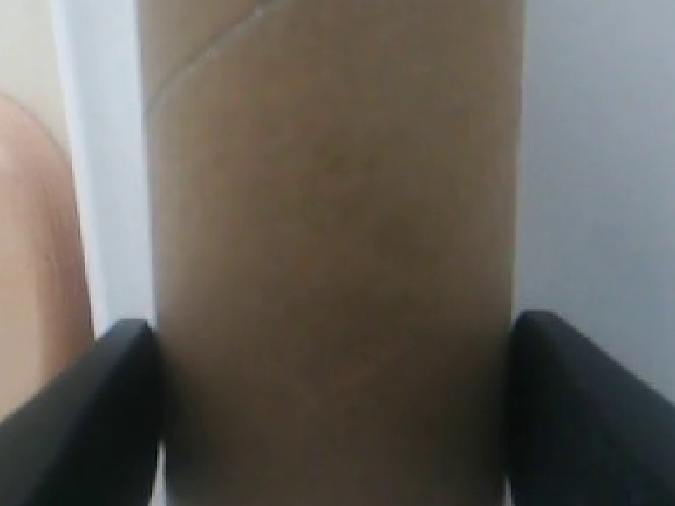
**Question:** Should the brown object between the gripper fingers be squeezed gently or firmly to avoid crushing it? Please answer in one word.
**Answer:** Gently

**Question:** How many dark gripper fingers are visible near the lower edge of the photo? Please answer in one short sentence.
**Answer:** Two dark gripper fingers are visible.

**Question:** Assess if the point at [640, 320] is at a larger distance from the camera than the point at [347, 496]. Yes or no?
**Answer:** yes

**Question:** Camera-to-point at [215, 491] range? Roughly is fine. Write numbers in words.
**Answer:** eleven centimetres

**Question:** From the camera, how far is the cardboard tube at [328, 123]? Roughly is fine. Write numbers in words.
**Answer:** nine centimetres

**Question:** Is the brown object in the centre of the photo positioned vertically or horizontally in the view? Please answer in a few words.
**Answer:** Vertically in the view

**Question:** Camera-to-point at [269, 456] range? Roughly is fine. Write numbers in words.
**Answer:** ten centimetres

